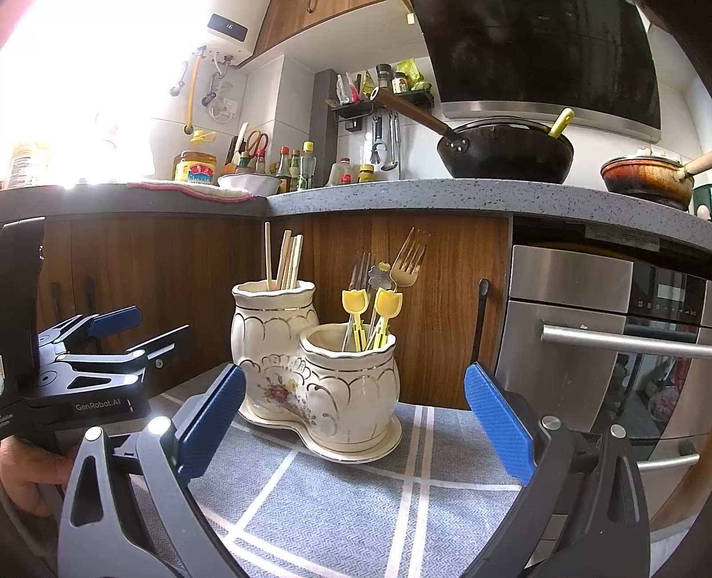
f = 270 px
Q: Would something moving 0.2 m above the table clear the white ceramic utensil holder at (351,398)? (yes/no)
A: Yes.
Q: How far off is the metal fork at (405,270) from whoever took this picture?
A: The metal fork at (405,270) sits about 0.266 m away.
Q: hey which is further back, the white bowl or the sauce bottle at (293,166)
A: The sauce bottle lies farther out.
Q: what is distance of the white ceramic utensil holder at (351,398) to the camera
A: It's 0.191 m away.
